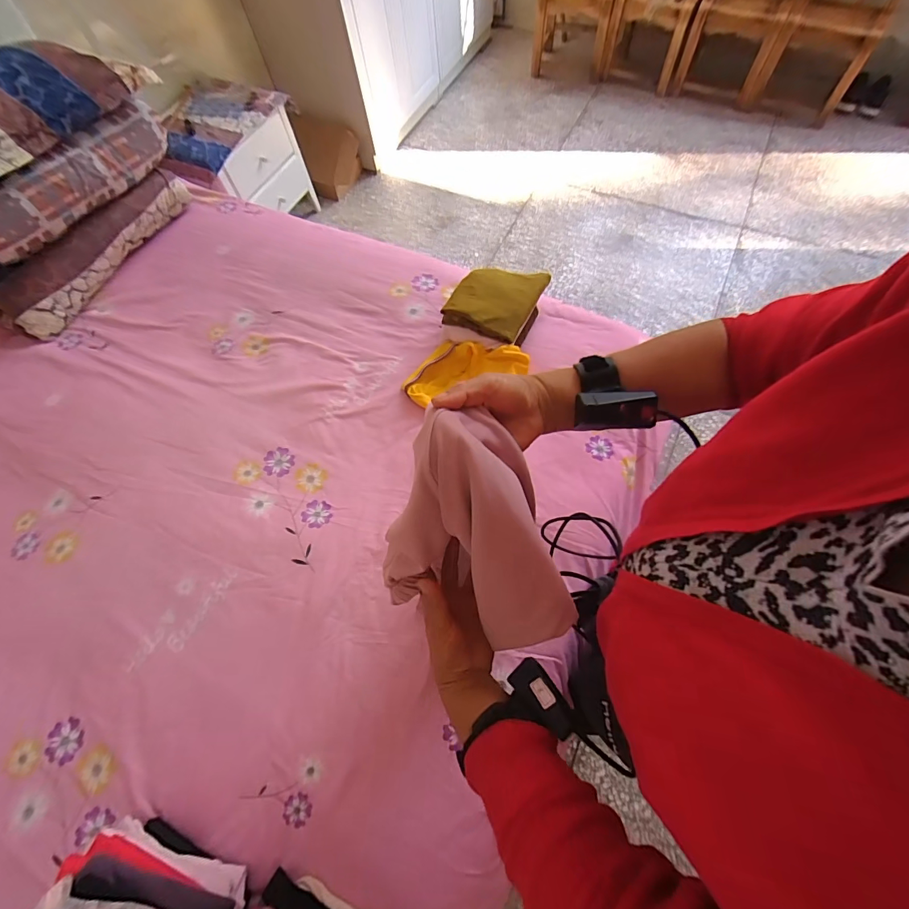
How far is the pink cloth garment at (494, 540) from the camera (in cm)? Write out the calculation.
Edge pixels: (431, 406), (513, 648)
True span ≈ 23.2 cm
Span in the image = sqrt((513 - 431)^2 + (648 - 406)^2) = 256 px
Focal length ≈ 410 px
Depth = focal length * true span / span in the image = 410 * 23.2 / 256 = 37.2 cm
